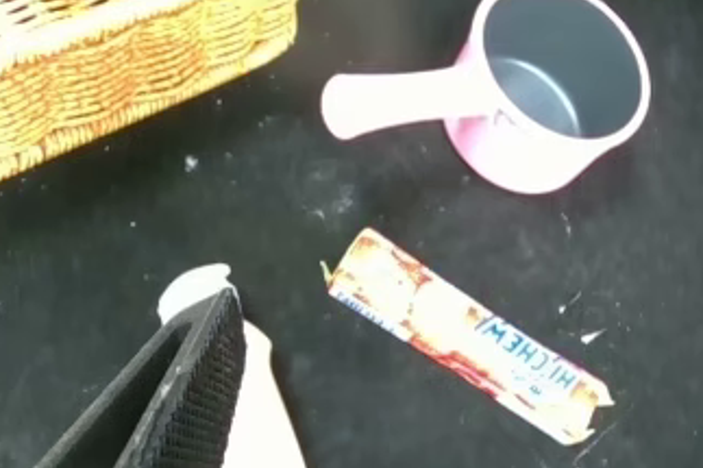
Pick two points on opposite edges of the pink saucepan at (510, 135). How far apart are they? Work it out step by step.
Actual span ≈ 7.7 cm
Opposite edges: (463, 50), (542, 193)
Span in pixels = √((542 - 463)² + (193 - 50)²) = 163 px
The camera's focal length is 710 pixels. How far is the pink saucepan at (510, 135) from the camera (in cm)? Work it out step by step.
Depth = focal length · actual span / span in pixels = 710 · 7.7 / 163 = 33.5 cm
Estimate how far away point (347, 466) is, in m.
0.28
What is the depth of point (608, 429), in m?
0.32
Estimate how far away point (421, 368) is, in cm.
30.0
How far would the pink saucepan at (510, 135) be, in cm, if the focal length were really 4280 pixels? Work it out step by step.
Depth = focal length · actual span / span in pixels = 4280 · 7.7 / 163 = 202.2 cm
